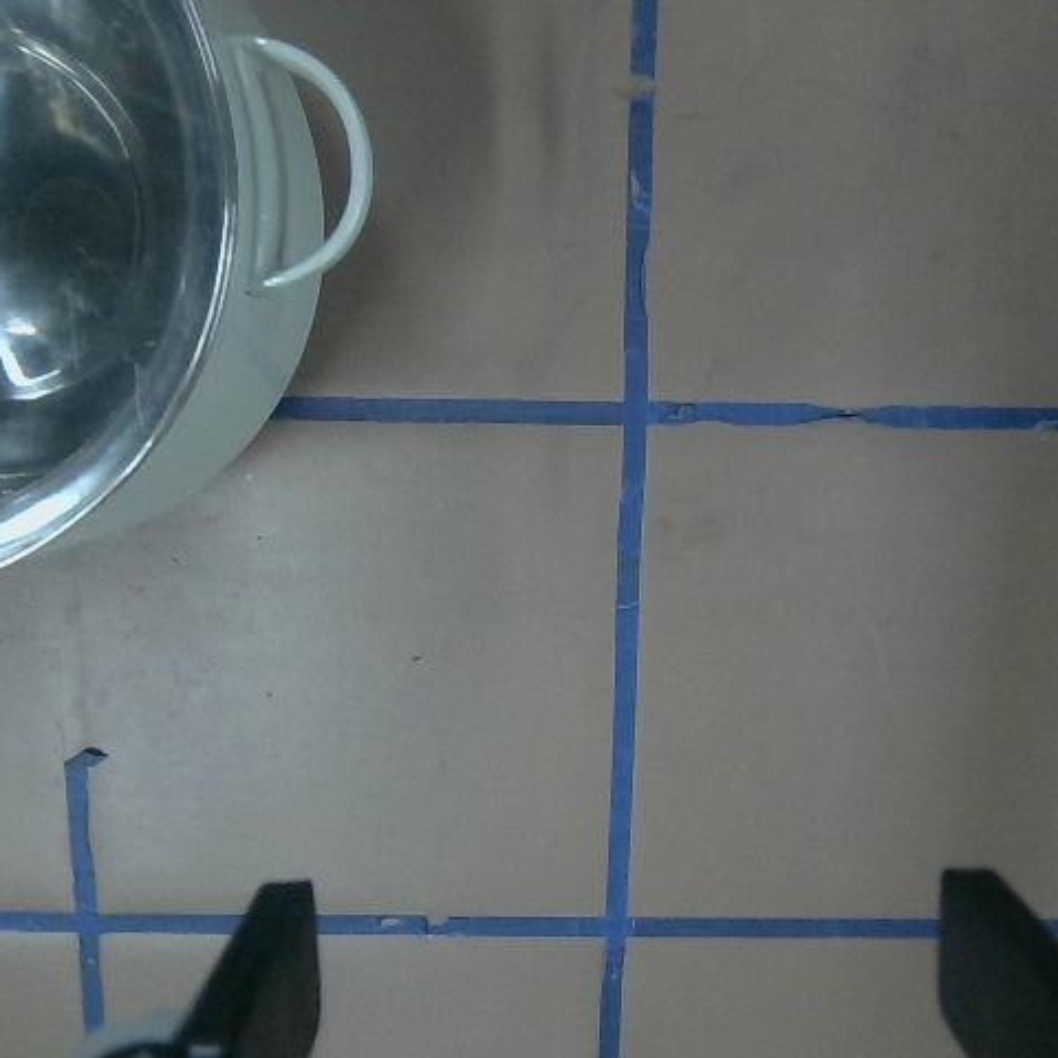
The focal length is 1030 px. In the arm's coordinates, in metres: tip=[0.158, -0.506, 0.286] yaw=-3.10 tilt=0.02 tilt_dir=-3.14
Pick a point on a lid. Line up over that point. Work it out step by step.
Lid: at (34, 175)
Spot straight below the gripper: (562, 588)
Gap right in the picture ≈ -0.192 m
Gap up in the picture ≈ 0.166 m
Picture right, in the arm's axes = (cos(yaw), sin(yaw)) = (cos(-3.10), sin(-3.10)) = (-0.999, -0.042)
Picture up, in the arm's axes = (-sin(yaw), cos(yaw)) = (0.042, -0.999)
Move = gap right × picture right + gap up × picture up = -0.192 × (-0.999, -0.042) + 0.166 × (0.042, -0.999) = (0.199, -0.158) m
Target = tip + move = (0.158, -0.506) + (0.199, -0.158) = (0.357, -0.664) m
Distance to move = √(0.199² + (-0.158)²) = 0.254 m
Already lined up (within 0.02 m)? 0.254 ≥ 0.02, so no
